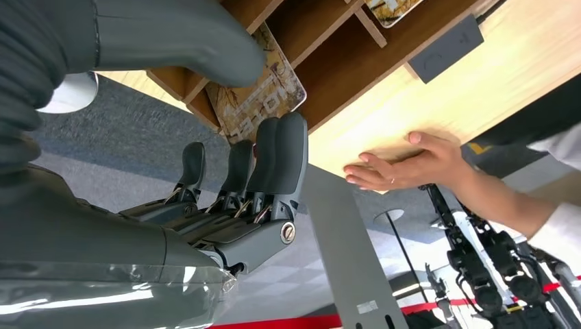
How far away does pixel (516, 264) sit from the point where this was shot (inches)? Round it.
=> The camera is 71 in from pixel (516, 264).
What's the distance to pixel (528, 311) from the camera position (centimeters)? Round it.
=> That's 166 cm.
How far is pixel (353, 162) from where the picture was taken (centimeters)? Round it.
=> Somewhere near 50 cm.
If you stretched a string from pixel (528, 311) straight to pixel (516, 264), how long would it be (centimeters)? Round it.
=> Around 26 cm.
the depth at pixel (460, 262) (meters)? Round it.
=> That's 2.17 m.
